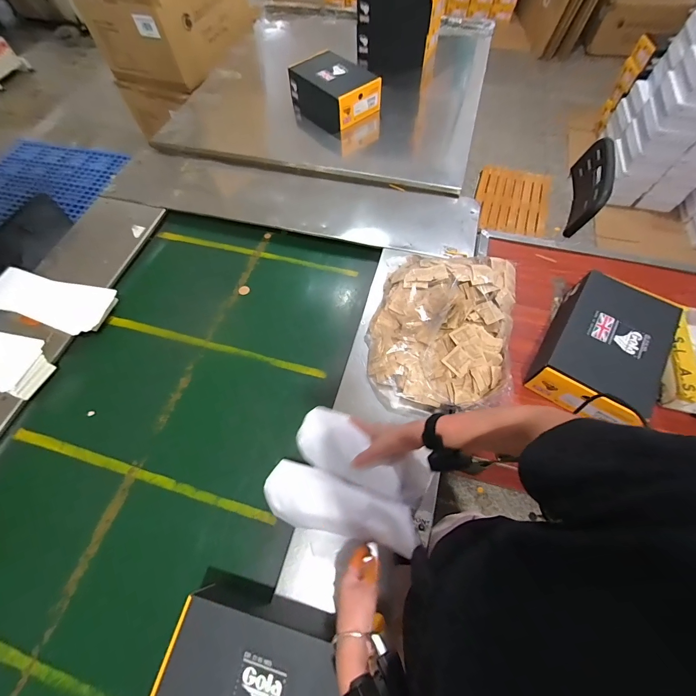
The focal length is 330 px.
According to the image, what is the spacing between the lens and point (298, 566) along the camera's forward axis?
2.152ft

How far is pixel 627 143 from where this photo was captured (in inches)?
71.75

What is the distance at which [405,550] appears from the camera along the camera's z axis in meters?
0.559

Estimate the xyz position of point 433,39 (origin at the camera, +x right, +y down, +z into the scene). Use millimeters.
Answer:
(369, -1330, 1431)

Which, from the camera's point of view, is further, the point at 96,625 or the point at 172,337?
the point at 172,337

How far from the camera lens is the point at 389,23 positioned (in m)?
1.381

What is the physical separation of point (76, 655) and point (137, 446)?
51.2 cm

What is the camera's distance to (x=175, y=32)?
56.88 inches

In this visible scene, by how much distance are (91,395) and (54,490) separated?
27.1cm

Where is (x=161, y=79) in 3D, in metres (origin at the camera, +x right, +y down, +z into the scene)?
(-0.895, -1.289, 1.592)

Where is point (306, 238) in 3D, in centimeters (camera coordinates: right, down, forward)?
(-14.3, -38.0, 114.9)

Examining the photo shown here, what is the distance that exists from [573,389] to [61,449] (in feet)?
3.891

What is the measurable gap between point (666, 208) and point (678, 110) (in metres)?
0.583

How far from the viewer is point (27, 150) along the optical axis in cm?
164.8

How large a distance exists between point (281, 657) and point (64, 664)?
47.8 cm

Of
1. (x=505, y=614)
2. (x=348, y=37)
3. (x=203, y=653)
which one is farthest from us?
(x=348, y=37)

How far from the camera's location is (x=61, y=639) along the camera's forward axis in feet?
2.150

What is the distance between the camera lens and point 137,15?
1.369 m

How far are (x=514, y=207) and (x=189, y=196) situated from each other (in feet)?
4.096

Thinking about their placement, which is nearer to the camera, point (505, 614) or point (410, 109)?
point (505, 614)

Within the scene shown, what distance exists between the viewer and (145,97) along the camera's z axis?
171.9 centimetres

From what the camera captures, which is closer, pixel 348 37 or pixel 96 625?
pixel 96 625

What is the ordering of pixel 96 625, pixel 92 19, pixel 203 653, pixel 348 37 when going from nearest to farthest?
pixel 203 653, pixel 96 625, pixel 92 19, pixel 348 37
